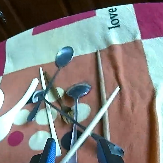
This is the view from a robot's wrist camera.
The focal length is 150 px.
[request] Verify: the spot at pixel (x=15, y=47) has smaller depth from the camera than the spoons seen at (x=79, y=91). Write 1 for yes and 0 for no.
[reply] 0
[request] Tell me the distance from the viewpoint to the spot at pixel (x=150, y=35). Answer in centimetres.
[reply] Roughly 26 cm from the viewpoint.
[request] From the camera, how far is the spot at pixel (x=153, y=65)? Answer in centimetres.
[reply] Roughly 23 cm.
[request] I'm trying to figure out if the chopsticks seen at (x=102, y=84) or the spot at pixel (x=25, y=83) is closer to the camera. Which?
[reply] That's the chopsticks seen at (x=102, y=84).
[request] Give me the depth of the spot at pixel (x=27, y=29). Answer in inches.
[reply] It's roughly 30 in from the lens.
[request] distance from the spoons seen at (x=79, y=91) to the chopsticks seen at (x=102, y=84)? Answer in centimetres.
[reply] Close to 4 cm.
